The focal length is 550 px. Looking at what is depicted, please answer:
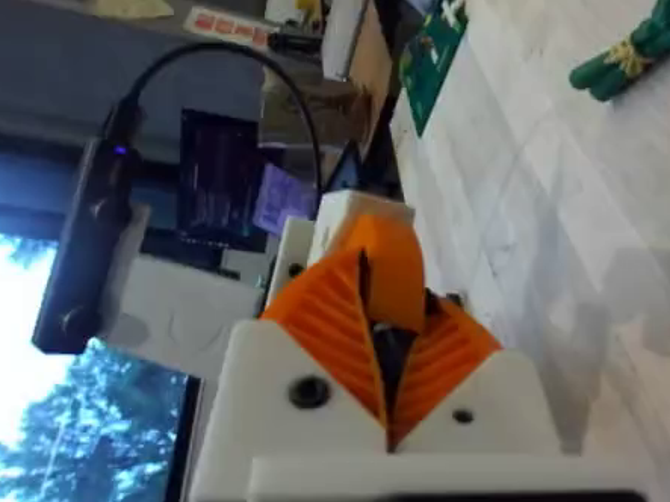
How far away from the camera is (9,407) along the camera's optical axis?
11.345 ft

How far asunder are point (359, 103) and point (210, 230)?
1.03 metres

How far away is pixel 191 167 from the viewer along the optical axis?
6.886ft

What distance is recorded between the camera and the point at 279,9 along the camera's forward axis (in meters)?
5.27

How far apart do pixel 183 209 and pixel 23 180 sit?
4.244 feet

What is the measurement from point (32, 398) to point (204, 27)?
2459 millimetres

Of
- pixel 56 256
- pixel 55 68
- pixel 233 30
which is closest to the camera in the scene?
pixel 56 256

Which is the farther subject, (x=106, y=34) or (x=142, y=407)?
(x=142, y=407)

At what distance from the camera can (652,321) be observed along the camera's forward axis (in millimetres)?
276

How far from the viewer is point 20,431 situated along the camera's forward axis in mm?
3460

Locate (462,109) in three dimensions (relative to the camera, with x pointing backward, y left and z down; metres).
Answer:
(-0.595, -0.139, -0.155)

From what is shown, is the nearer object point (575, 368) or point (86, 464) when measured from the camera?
point (575, 368)

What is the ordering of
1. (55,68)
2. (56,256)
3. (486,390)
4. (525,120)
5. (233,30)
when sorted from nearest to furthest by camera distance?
(486,390) < (56,256) < (525,120) < (55,68) < (233,30)

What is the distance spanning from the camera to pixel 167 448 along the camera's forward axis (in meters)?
3.70

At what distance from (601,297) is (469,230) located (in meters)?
0.21

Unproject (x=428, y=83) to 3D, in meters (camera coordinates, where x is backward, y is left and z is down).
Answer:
(-0.705, -0.121, -0.216)

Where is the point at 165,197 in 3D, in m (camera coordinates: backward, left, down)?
(-3.058, 0.904, -0.289)

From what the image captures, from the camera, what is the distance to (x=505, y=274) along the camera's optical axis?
43.9cm

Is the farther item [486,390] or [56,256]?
[56,256]

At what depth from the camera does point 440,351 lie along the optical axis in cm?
16.6

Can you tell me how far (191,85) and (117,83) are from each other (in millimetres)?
390

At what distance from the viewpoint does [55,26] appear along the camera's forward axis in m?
2.99

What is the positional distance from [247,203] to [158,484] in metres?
2.30
